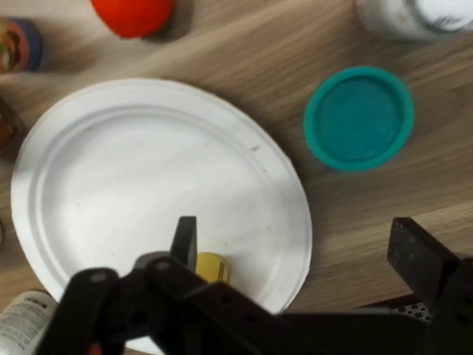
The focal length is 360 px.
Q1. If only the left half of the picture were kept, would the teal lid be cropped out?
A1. yes

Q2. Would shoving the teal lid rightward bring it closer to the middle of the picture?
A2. no

